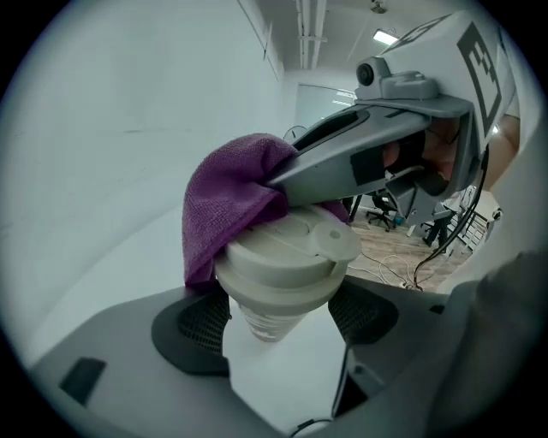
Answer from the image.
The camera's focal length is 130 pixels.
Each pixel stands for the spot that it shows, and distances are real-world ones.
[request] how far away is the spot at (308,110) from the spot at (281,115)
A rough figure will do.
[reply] 0.5 metres
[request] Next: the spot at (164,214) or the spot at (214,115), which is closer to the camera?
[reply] Pretty sure it's the spot at (164,214).
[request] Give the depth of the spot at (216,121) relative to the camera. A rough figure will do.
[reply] Approximately 0.6 metres.
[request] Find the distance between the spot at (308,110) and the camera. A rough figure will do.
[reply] Approximately 2.0 metres.
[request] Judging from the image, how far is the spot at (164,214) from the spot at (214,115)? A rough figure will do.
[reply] They're about 0.6 metres apart.
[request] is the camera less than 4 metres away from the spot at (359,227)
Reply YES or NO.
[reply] YES
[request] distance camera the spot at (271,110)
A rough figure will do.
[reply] About 1.6 metres from the camera.
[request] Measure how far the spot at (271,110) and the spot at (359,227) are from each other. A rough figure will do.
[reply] 2.4 metres or so.
